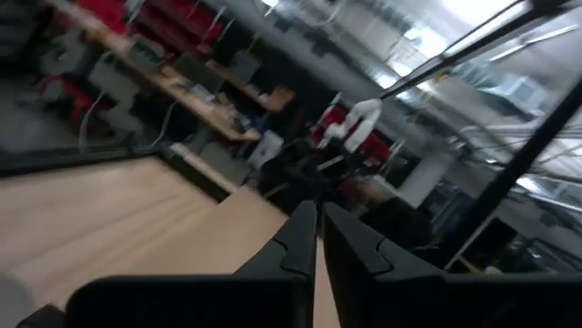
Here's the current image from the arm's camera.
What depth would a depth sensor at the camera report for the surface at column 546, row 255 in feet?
Around 14.9 ft.

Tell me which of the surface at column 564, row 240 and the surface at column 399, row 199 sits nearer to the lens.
Going with the surface at column 399, row 199.

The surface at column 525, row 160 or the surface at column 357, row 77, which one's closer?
Pretty sure it's the surface at column 525, row 160.

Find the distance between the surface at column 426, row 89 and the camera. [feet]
15.0 ft.

